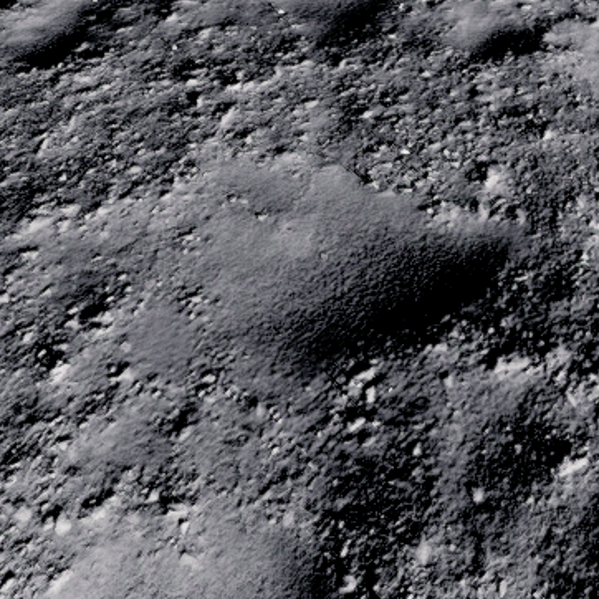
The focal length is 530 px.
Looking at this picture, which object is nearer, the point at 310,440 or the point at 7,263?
the point at 310,440

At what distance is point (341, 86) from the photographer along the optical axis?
3350 mm

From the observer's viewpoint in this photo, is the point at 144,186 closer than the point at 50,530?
No

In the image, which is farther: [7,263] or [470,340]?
[7,263]

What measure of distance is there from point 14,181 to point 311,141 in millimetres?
1702

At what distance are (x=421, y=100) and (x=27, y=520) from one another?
3.00m

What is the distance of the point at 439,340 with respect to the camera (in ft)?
7.83

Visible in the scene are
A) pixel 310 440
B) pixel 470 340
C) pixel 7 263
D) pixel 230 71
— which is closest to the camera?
pixel 310 440

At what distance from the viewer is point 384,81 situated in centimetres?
338

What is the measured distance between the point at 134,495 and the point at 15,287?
1.15 metres

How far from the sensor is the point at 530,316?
8.04 ft

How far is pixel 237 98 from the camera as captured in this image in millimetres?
3272

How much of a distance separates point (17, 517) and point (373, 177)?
2.22m

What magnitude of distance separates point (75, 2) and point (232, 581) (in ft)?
13.6

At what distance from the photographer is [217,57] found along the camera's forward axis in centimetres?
352

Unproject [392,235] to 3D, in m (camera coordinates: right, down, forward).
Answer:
(0.47, -0.34, 2.69)

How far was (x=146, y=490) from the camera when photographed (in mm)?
2072

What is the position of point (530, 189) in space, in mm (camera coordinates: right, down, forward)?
(1267, -621, 2872)

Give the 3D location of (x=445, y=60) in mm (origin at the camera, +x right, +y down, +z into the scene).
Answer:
(1029, -1692, 3526)

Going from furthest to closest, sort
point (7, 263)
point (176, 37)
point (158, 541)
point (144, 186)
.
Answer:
point (176, 37), point (144, 186), point (7, 263), point (158, 541)

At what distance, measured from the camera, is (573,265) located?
2.60 metres

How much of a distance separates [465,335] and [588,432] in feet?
1.88

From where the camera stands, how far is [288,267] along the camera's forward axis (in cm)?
258
